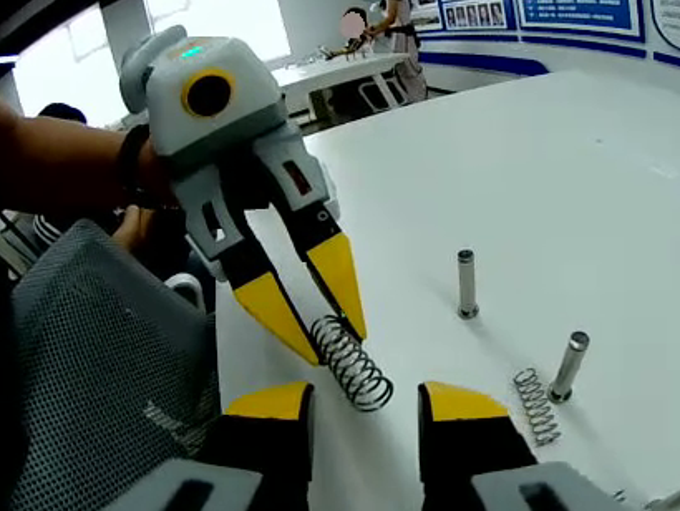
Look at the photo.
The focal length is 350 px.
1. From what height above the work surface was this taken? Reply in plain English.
The camera is at 209 millimeters.
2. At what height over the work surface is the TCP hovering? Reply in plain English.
The drop is 92 millimeters.
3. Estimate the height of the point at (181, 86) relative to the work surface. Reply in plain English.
Its height is 208 millimeters.
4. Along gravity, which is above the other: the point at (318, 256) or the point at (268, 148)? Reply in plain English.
The point at (268, 148) is higher.
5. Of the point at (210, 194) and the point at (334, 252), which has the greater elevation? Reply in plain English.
The point at (210, 194) is higher.
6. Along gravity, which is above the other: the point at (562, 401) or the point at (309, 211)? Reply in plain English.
It's the point at (309, 211).
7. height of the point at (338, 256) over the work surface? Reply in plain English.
Its height is 117 millimeters.
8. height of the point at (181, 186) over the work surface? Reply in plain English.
It's 156 millimeters up.
